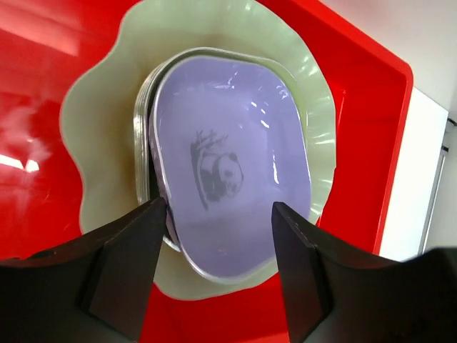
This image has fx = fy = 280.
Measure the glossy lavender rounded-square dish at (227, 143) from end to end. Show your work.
Real span ≈ 14.7 cm
Opposite edges: (210, 56), (252, 271)
Apparent span = √((252 − 210)² + (271 − 56)²) = 219 px
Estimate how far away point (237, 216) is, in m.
0.23
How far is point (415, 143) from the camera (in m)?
0.47
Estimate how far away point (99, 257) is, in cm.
7.7
